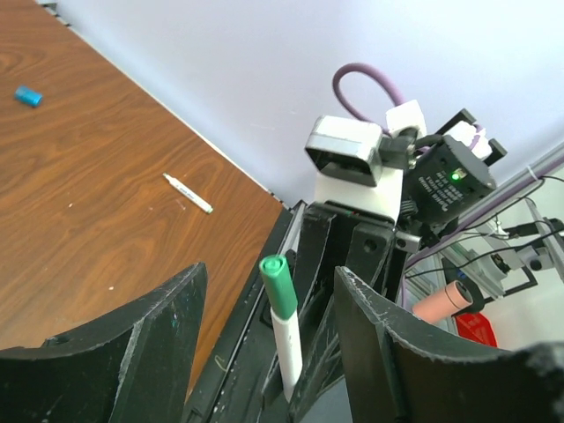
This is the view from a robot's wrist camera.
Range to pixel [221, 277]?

58.0 cm

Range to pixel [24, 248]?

41.2 cm

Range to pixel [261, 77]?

75.5 cm

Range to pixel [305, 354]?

21.7 cm

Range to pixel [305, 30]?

68.5 cm

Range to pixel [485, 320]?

278.6 cm

